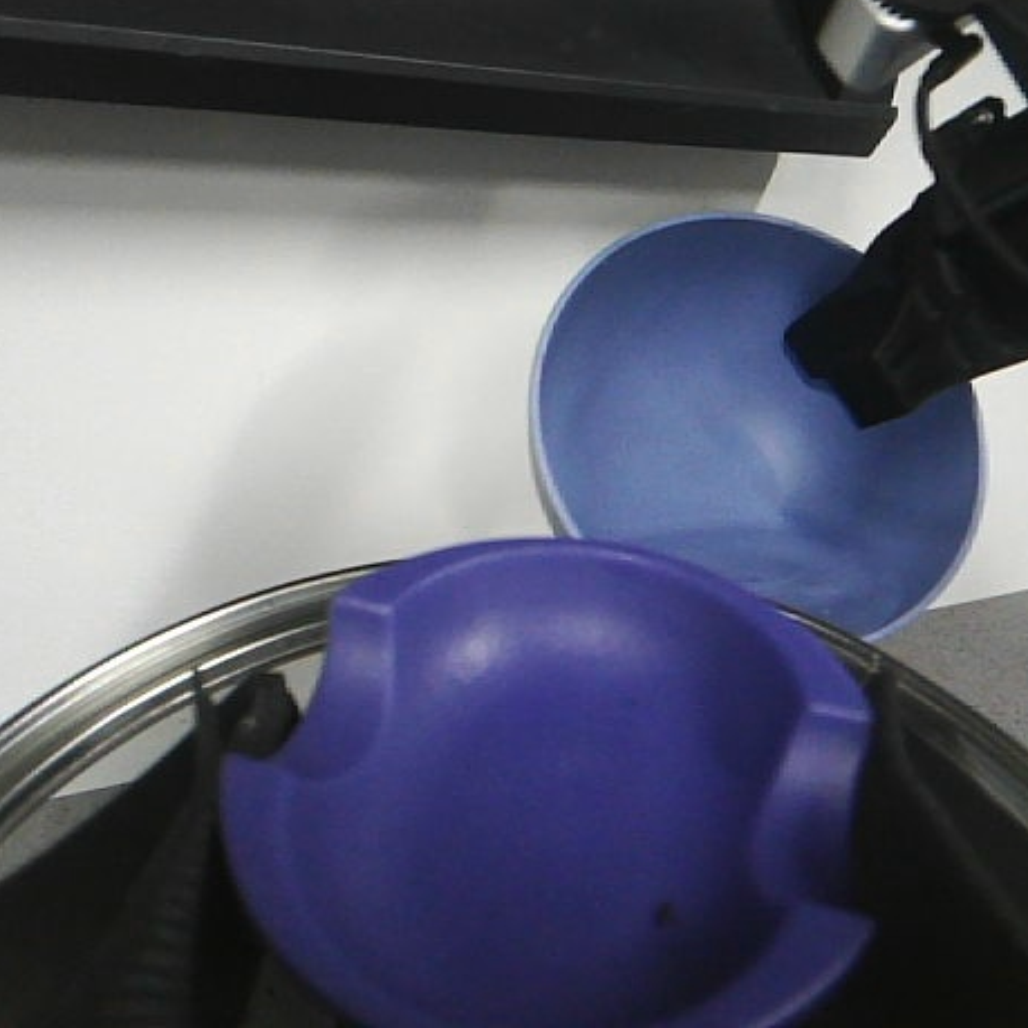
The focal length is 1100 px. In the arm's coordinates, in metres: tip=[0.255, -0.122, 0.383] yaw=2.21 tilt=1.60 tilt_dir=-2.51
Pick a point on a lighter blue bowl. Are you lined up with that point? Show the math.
Lighter blue bowl: at (681, 440)
Going straight down, the gripper lands at: (557, 759)
Gap right in the picture ≈ 0.048 m
Gap up in the picture ≈ 0.245 m
Picture right, in the arm's axes = (cos(yaw), sin(yaw)) = (cos(2.21), sin(2.21)) = (-0.597, 0.803)
Picture up, in the arm's axes = (-sin(yaw), cos(yaw)) = (-0.803, -0.597)
Move = gap right × picture right + gap up × picture up = 0.048 × (-0.597, 0.803) + 0.245 × (-0.803, -0.597) = (-0.225, -0.108) m
New position = tip + move = (0.255, -0.122) + (-0.225, -0.108) = (0.030, -0.230) m
Length of the move = √((-0.225)² + (-0.108)²) = 0.250 m
Lined up (within 0.02 m)? 0.250 ≥ 0.02, so no
